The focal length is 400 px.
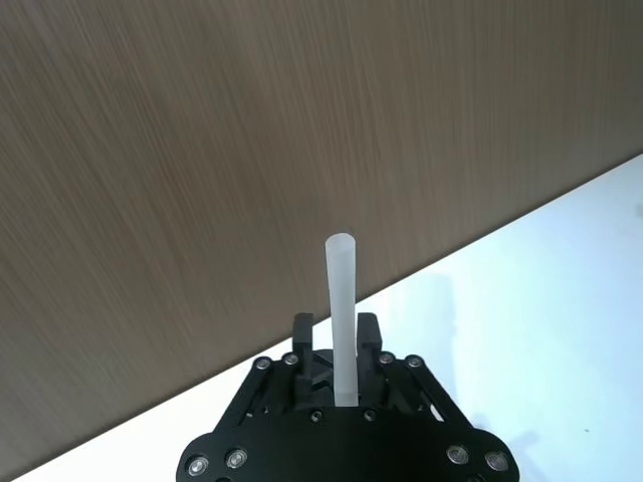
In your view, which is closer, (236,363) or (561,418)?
(561,418)

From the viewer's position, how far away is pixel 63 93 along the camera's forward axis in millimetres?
261

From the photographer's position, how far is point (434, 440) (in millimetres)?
113

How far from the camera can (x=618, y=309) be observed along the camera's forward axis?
0.34 metres

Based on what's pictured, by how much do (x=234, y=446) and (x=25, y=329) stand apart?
27.4 cm

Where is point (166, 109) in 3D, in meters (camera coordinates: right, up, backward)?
(-0.114, 0.098, -0.291)

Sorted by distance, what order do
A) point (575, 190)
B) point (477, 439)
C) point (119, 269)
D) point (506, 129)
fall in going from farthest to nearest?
point (575, 190), point (506, 129), point (119, 269), point (477, 439)

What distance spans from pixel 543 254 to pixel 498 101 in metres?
0.17

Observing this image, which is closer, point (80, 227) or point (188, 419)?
point (80, 227)

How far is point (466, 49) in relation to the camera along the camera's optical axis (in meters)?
0.39

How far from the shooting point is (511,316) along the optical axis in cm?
36.1

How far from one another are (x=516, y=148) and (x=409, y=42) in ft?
0.66

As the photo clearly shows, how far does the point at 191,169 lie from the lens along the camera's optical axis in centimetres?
31.3

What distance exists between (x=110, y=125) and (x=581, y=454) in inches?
15.10

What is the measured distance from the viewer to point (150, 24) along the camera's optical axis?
0.27 meters

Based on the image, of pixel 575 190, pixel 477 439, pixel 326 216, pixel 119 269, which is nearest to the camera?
pixel 477 439

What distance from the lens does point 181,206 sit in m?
0.32

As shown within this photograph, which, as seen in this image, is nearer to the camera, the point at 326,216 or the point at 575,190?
the point at 326,216

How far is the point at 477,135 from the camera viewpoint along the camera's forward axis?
17.05 inches

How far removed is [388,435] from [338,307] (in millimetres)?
54

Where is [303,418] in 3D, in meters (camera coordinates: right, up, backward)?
(-0.005, -0.055, -0.123)

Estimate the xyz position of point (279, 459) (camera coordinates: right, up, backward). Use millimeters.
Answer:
(-11, -61, -110)
